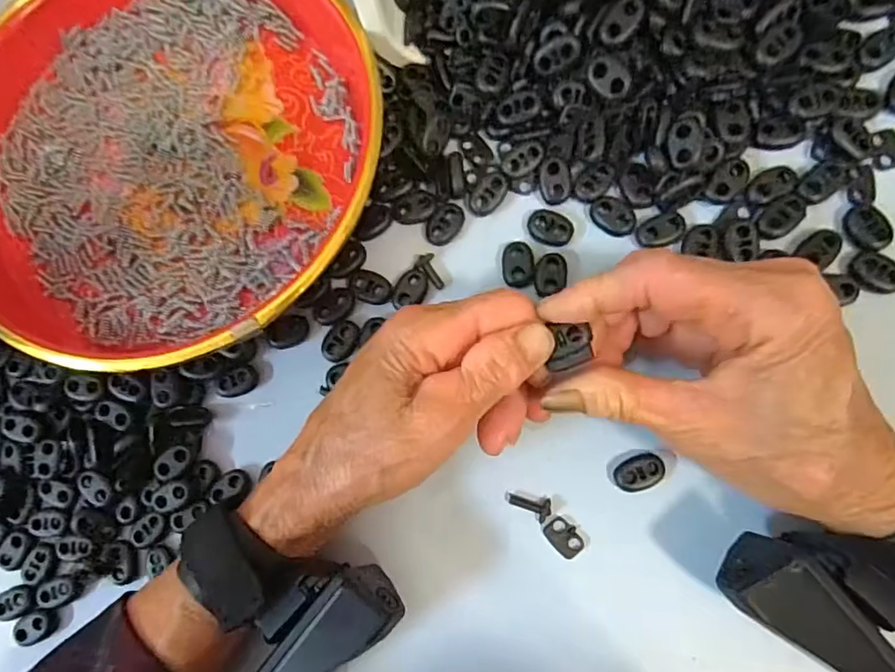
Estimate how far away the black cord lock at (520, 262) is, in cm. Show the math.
Opposite edges: (517, 241), (517, 289)
Real size ≈ 2.3 cm
Size in pixels = 289 − 241 = 48 px
Focal length ≈ 560 px
Distance = focal length × real size / size in pixels = 560 × 2.3 / 48 = 26.8 cm
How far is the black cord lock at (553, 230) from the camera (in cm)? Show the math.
Opposite edges: (526, 228), (574, 228)
Real size ≈ 2.3 cm
Size in pixels = 574 − 526 = 48 px
Distance = focal length × real size / size in pixels = 560 × 2.3 / 48 = 26.8 cm
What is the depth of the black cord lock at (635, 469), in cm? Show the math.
Opposite edges: (611, 471), (666, 471)
Real size ≈ 2.4 cm
Size in pixels = 666 − 611 = 55 px
Distance = focal length × real size / size in pixels = 560 × 2.4 / 55 = 24.4 cm
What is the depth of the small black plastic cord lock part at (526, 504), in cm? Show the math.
Opposite edges: (507, 492), (548, 516)
Real size ≈ 2.2 cm
Size in pixels = √((548 − 507)² + (516 − 492)²) = 48 px
Distance = focal length × real size / size in pixels = 560 × 2.2 / 48 = 25.7 cm
